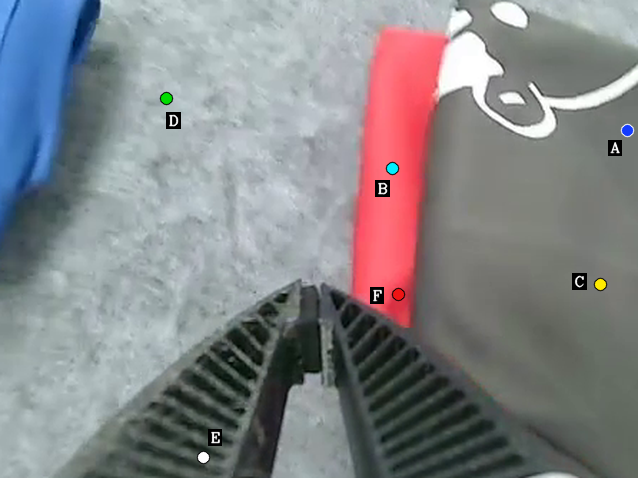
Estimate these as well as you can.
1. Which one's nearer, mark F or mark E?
mark E
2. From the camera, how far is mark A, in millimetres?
201 mm
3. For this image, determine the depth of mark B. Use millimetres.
205 mm
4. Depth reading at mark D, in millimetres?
211 mm
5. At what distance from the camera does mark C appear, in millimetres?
172 mm
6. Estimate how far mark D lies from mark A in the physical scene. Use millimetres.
148 mm
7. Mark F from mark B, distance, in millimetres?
42 mm
